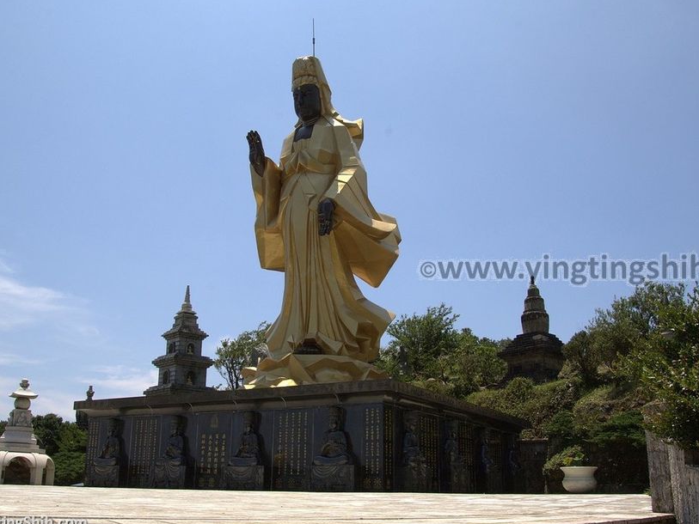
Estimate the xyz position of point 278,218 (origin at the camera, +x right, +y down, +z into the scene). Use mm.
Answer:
(-1264, -778, 13147)

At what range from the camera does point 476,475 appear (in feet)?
38.3

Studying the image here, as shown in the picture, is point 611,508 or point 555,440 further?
point 555,440

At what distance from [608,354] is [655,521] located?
2068cm

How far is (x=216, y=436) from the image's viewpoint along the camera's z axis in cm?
1084

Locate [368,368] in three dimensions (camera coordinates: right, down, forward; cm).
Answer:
(30, 171, 1184)

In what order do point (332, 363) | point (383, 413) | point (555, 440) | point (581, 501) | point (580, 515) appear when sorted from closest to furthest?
point (580, 515) → point (581, 501) → point (383, 413) → point (332, 363) → point (555, 440)

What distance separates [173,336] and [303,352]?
28154mm

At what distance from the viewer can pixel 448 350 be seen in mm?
33282

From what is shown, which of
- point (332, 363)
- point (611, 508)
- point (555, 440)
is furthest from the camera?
point (555, 440)

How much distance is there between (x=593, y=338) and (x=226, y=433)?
721 inches

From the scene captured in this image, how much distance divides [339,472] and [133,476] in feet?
12.8

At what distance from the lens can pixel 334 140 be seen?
1280cm

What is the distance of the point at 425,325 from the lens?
33400mm

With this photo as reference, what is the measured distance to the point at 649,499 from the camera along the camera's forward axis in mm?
8321

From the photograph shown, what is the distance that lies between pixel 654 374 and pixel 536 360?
27541 mm

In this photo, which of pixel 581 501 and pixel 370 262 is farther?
pixel 370 262

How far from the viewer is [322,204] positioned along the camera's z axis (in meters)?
11.7

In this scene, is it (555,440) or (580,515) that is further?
(555,440)

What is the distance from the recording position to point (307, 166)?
1276 cm

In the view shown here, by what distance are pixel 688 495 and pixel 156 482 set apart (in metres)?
7.83

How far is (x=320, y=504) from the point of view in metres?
5.79

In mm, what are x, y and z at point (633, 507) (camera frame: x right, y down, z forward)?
(2591, 2241, 6729)
